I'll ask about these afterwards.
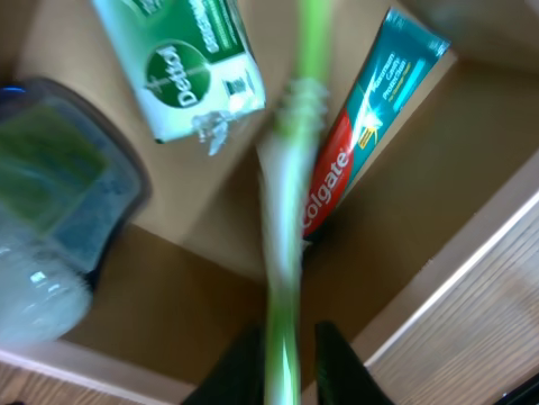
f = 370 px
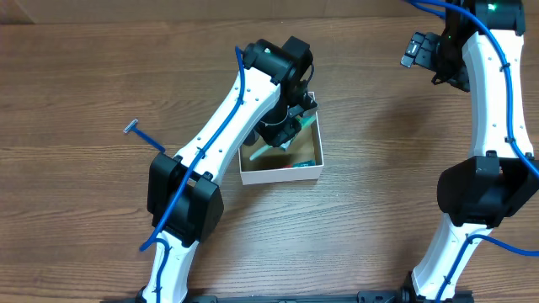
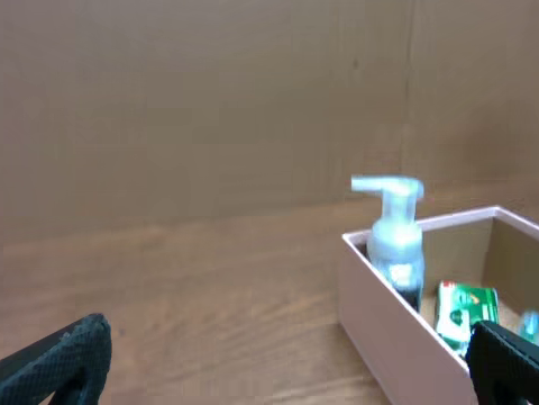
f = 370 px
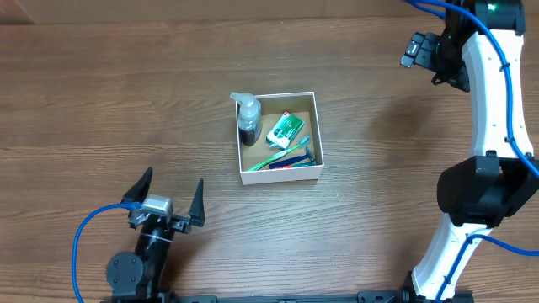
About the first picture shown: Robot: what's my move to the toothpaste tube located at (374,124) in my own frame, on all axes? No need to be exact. right 0.04 meters, then up 0.02 meters, then forward 0.12 meters
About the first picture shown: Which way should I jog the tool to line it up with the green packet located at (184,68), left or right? left
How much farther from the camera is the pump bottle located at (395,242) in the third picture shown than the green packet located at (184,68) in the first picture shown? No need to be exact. 0.14 meters
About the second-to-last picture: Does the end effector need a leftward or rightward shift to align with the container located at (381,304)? right
